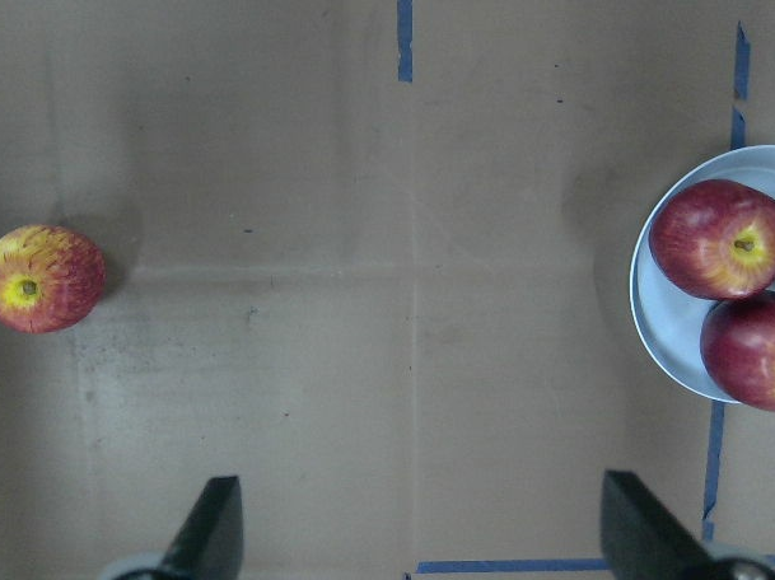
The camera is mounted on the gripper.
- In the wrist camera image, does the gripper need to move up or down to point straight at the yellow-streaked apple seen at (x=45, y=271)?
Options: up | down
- up
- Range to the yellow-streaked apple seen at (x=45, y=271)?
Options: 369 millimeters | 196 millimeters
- 369 millimeters
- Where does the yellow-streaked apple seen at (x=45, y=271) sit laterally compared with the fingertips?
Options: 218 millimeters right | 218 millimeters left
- 218 millimeters left
